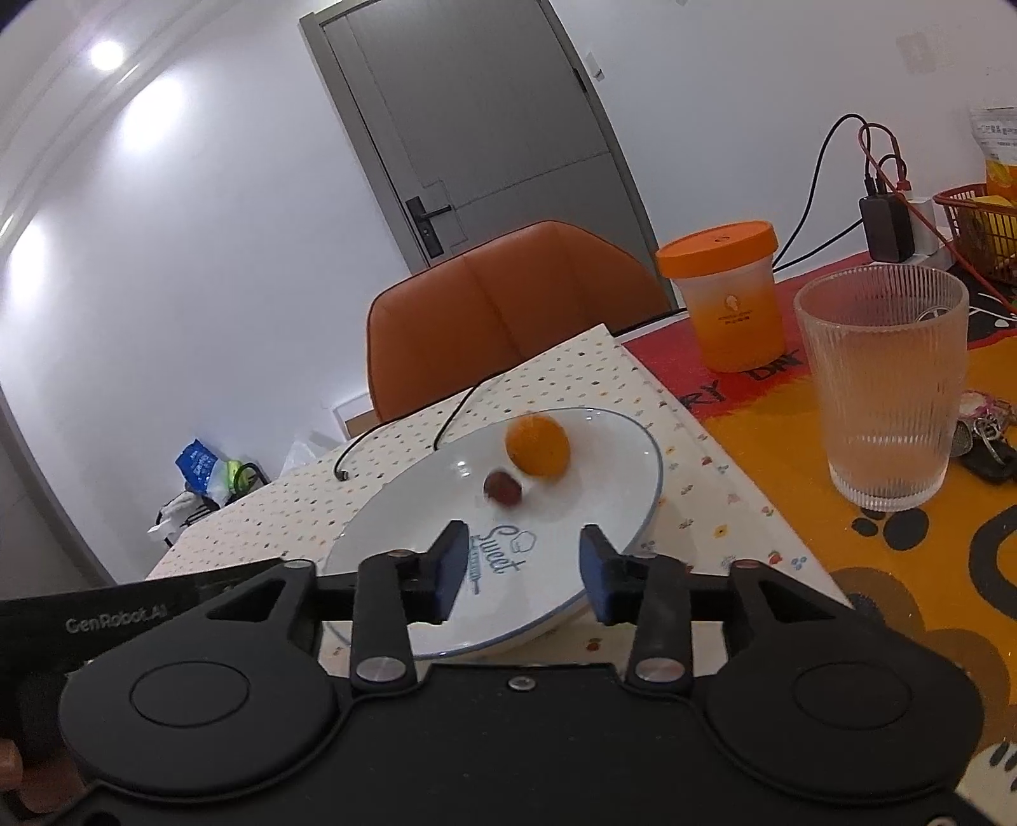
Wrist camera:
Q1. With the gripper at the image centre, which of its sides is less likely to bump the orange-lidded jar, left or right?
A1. left

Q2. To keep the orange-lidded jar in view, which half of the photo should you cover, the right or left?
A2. left

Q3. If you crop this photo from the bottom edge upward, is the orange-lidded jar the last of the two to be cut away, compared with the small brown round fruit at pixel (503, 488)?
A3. yes

